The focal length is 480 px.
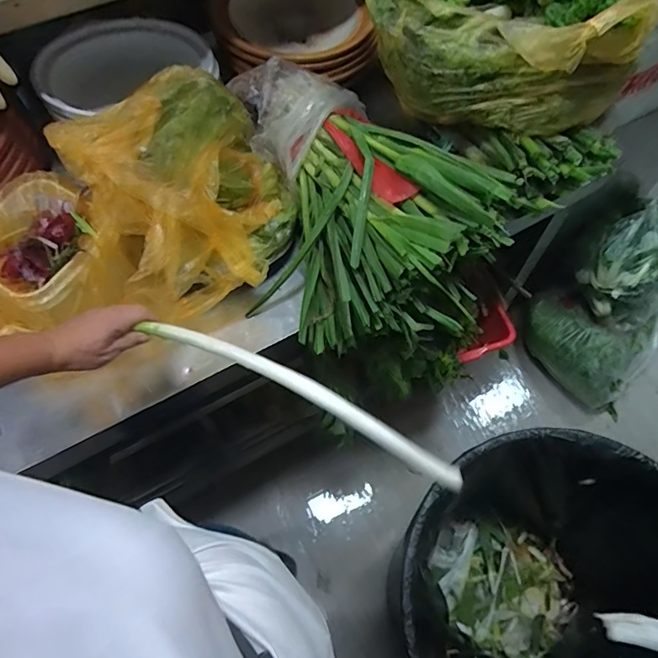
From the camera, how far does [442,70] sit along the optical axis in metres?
0.74

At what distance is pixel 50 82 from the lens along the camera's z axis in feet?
2.98

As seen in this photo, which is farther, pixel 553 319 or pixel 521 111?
pixel 553 319

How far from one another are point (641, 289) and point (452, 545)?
3.103 feet

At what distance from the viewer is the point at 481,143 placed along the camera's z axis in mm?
904

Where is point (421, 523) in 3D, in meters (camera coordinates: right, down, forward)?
(0.131, 0.278, 0.680)

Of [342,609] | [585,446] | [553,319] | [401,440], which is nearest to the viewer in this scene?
[401,440]

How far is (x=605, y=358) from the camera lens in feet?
4.57

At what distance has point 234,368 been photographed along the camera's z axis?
0.75 m

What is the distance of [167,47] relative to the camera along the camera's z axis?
98.9cm

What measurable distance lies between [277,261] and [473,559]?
31.18 inches

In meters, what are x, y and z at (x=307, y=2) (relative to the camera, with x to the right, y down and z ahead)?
(-0.046, -0.701, 1.024)

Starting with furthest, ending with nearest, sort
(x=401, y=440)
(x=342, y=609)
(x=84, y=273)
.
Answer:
(x=342, y=609)
(x=84, y=273)
(x=401, y=440)

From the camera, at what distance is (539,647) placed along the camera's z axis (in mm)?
1016

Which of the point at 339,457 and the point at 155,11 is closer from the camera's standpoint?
the point at 155,11

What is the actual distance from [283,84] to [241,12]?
34.3 cm

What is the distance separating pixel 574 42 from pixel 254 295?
56.6 cm

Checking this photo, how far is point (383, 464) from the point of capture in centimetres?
145.3

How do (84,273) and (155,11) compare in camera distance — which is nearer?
(84,273)

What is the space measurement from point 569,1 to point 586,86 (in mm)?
123

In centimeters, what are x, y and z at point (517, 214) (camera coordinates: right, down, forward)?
(33.7, -20.4, 85.5)

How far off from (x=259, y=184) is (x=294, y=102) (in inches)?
6.29

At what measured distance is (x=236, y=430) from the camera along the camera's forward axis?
1.21m
